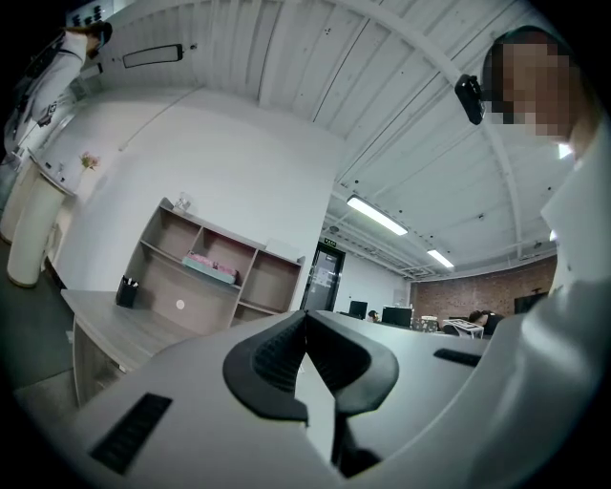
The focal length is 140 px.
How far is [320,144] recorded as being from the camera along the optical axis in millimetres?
1253

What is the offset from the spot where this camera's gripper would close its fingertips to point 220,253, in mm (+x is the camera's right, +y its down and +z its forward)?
(-473, 13, 618)

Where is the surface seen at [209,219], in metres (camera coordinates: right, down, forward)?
(-0.549, -0.130, 0.743)

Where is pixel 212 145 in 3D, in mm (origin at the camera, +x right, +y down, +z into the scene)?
(-695, -727, 861)

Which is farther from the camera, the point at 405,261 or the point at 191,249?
the point at 405,261

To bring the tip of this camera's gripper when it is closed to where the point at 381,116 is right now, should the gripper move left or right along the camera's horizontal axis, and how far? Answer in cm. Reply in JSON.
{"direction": "right", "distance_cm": 78.1}

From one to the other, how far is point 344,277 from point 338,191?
2.464 m

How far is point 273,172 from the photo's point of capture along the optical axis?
977 mm

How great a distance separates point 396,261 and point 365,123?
3.812 m

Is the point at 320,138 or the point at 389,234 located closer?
the point at 320,138

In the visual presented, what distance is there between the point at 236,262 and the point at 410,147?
6.742ft

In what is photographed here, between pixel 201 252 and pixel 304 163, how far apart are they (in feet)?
3.235

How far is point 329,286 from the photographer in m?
3.665

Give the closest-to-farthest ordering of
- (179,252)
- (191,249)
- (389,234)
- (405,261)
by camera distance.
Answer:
(191,249), (179,252), (389,234), (405,261)

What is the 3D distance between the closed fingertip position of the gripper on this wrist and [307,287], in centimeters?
354.3

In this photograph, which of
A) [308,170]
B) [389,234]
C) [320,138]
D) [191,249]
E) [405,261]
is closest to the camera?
[191,249]

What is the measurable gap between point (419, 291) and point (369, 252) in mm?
2472

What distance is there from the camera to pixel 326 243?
3.173m

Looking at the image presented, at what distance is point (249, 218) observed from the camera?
2.724 ft

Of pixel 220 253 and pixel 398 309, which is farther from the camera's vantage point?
pixel 398 309

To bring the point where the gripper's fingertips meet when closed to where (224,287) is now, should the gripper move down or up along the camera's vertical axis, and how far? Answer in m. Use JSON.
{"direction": "down", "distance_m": 0.187}

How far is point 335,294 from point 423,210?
273.5 cm

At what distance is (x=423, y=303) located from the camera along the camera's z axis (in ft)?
12.025

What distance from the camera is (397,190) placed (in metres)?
1.860

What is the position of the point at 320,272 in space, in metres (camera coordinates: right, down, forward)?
(0.418, 0.815, 3.701)

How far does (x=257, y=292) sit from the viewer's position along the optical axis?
29.20 inches

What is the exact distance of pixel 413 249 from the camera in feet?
10.140
